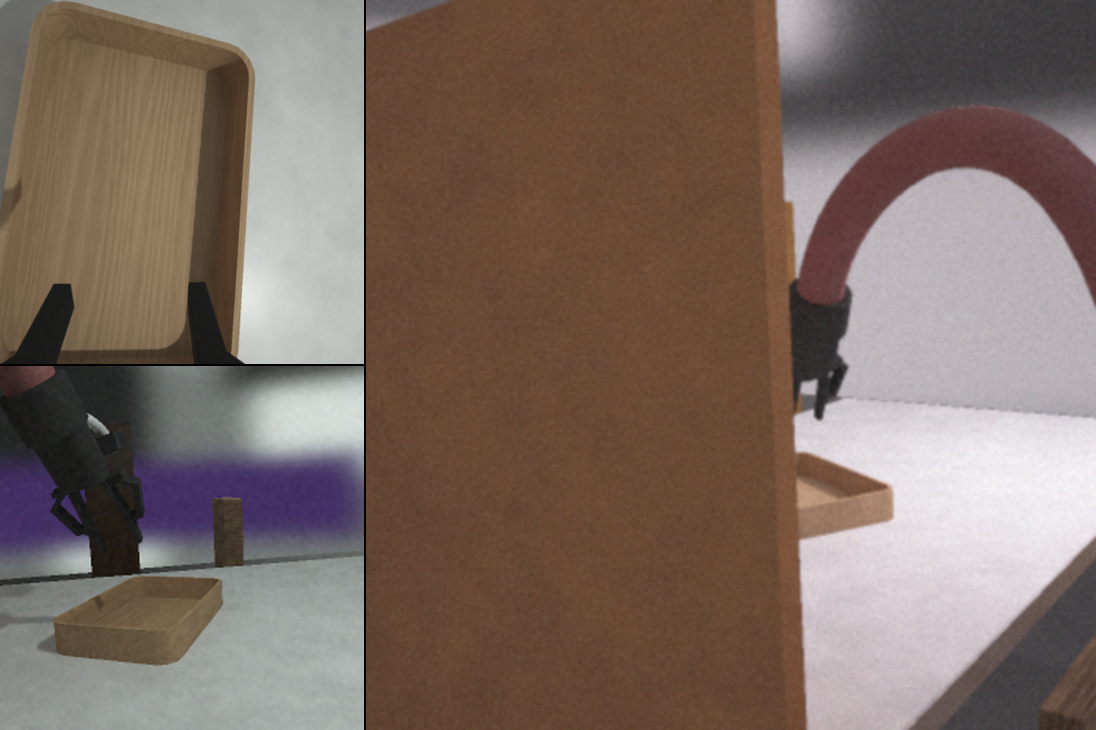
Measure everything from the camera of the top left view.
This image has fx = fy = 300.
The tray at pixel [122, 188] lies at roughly 23cm from the camera.
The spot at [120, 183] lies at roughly 23cm from the camera.
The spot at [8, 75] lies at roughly 21cm from the camera.
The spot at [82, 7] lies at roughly 19cm from the camera.
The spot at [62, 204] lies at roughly 21cm from the camera.
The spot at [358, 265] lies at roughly 29cm from the camera.
